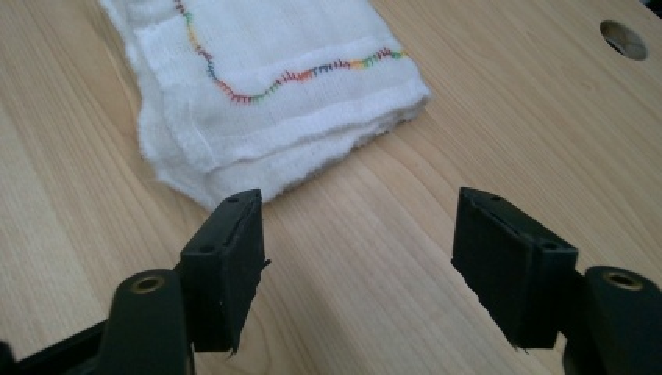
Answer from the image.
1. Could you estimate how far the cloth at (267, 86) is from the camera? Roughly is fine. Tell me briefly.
Around 16 cm.
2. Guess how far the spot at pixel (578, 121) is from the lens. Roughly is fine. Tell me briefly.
The spot at pixel (578, 121) sits about 24 cm away.
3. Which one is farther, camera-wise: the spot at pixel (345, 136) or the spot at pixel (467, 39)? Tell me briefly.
The spot at pixel (467, 39) is the more distant one.
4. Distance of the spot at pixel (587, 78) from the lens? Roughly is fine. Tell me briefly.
Estimated at 27 cm.
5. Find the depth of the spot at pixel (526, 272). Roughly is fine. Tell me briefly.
Its depth is about 7 cm.
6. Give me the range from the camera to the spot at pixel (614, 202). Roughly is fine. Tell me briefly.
Estimated at 21 cm.
